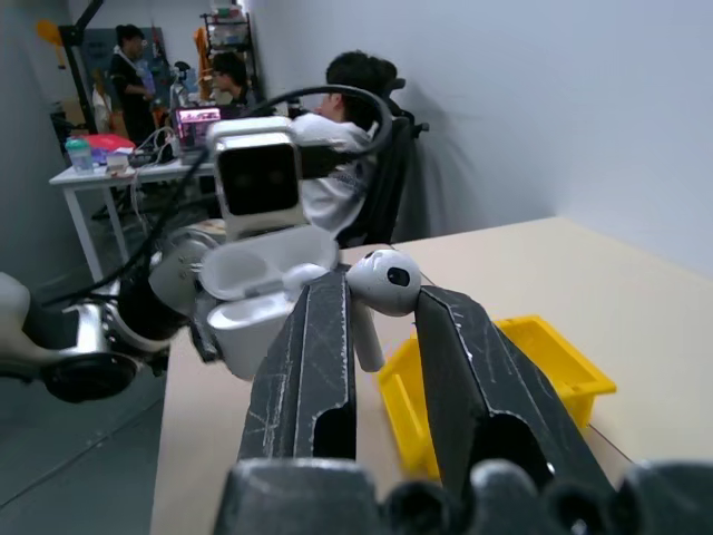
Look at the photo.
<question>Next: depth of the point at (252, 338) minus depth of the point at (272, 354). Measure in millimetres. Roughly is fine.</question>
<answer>91 mm</answer>
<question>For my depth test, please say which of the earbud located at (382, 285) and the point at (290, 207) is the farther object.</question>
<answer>the point at (290, 207)</answer>
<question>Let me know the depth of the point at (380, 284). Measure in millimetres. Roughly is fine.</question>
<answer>97 mm</answer>
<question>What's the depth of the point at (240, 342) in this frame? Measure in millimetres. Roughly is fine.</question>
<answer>159 mm</answer>
